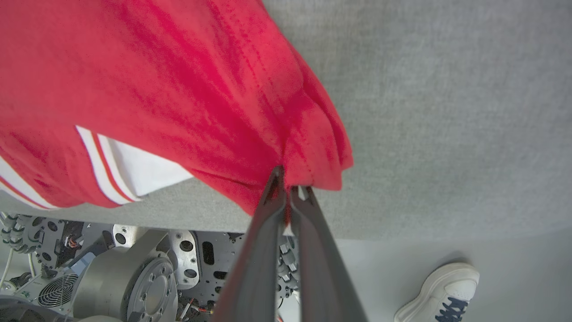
**Which has the larger depth value, the point at [355, 210] or the garment near [156, 67]?
(a) the point at [355, 210]
(b) the garment near [156, 67]**
(a) the point at [355, 210]

**From the camera, how far is the point at [81, 48]?
(a) 109 millimeters
(b) 14 millimeters
(c) 55 millimeters
(d) 28 millimeters**
(a) 109 millimeters

**How much farther away does the point at [427, 206] sit than the point at [331, 44]?
(a) 21 millimeters
(b) 40 millimeters**
(b) 40 millimeters

**What's the depth of the point at [193, 140] in this frame?
(a) 120 millimeters
(b) 74 millimeters**
(a) 120 millimeters

**Please compute the straight-line distance between the point at [355, 210] and the garment near [156, 67].
(a) 151 millimeters
(b) 97 millimeters
(c) 62 millimeters**
(a) 151 millimeters

